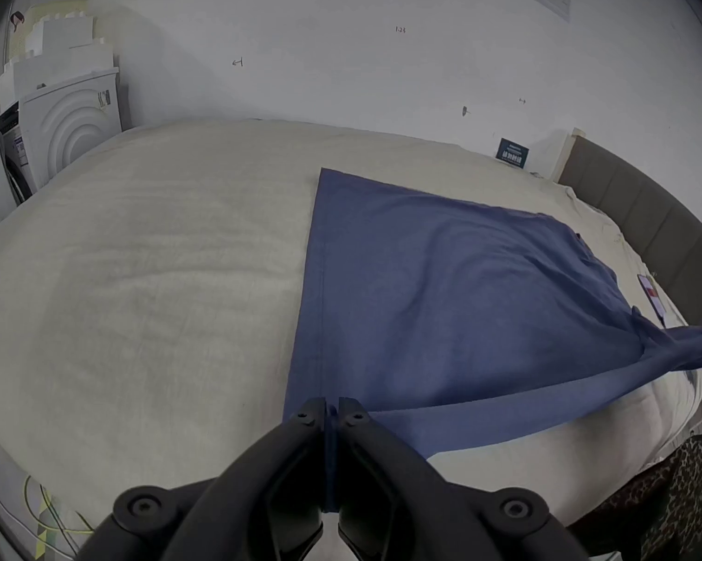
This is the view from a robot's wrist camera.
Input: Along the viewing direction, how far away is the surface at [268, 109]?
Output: 94.8 centimetres
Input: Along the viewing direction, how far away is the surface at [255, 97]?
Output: 90.5 centimetres
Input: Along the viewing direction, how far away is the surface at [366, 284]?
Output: 26.8 centimetres
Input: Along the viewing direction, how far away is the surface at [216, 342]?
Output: 20.1 centimetres
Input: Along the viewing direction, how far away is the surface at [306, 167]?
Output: 49.1 centimetres
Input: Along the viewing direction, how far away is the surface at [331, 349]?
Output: 20.9 centimetres
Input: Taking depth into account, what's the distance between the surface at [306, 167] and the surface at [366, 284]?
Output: 33.7 centimetres
